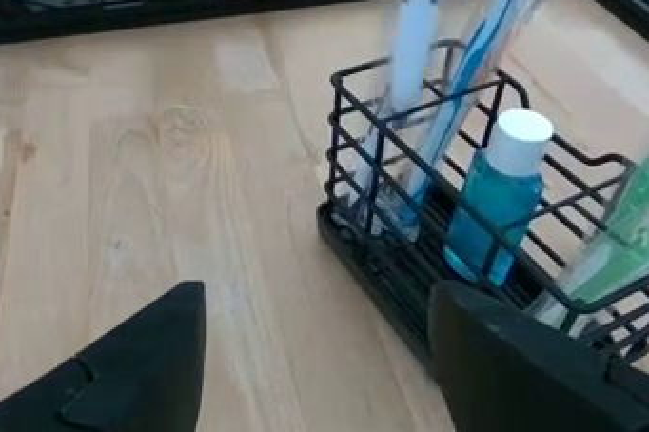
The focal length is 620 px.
### To separate the white cap at pixel 524,130 from the gripper, is it good advice to move the white cap at pixel 524,130 toward the camera image's right?
Yes.

### Were the blue bottle at pixel 503,189 dragged directly away from the gripper, would it drift left or right in this view?
Right.

